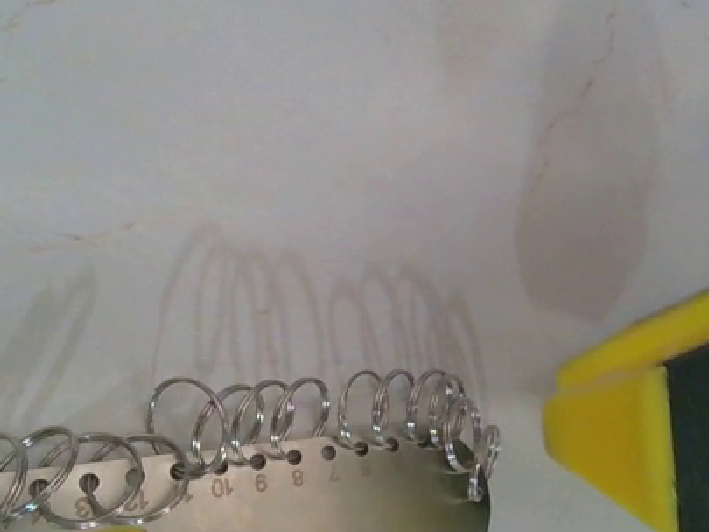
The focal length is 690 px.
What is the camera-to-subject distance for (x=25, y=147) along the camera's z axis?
7.40 inches

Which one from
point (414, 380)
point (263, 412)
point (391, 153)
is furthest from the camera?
point (391, 153)

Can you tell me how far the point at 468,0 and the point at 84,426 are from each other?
23.0 centimetres

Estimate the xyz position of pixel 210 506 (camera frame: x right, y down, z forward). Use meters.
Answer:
(-0.035, 0.059, 0.170)

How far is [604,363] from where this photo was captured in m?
0.202

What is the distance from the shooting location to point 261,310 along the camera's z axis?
19.8cm

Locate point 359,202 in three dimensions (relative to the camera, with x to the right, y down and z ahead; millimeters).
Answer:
(2, -21, 228)

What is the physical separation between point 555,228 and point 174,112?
14.6 cm

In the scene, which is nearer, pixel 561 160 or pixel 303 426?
pixel 303 426

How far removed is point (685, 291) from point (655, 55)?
13.9 cm

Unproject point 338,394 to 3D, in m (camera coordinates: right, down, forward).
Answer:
(-0.004, 0.037, 0.198)

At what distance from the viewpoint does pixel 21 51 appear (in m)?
0.198

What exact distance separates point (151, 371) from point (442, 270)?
0.331 feet

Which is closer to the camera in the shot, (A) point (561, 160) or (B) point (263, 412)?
(B) point (263, 412)

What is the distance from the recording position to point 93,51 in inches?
8.19

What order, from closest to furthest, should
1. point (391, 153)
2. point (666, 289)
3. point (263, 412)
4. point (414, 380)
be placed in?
1. point (263, 412)
2. point (414, 380)
3. point (391, 153)
4. point (666, 289)

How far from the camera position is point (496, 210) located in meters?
0.255

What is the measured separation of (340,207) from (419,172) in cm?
3.7

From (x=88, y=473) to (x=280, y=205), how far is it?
0.093m

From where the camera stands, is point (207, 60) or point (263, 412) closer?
point (263, 412)

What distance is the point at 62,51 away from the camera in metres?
0.204

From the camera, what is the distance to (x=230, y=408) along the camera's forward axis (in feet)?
0.599

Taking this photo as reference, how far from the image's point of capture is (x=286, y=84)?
0.234 meters
